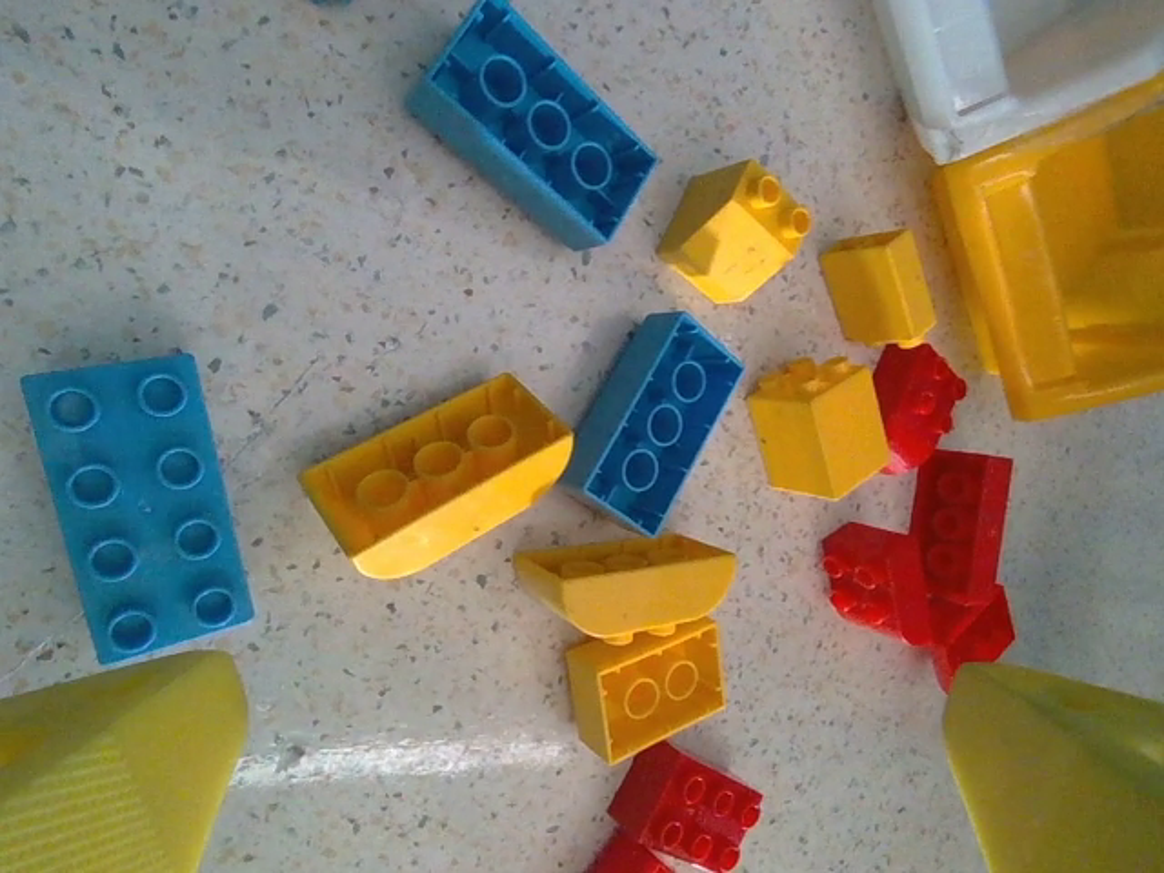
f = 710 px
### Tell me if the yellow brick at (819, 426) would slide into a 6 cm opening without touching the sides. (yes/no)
yes

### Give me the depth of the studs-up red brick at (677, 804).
23.7 cm

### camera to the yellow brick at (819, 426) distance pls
23.9 cm

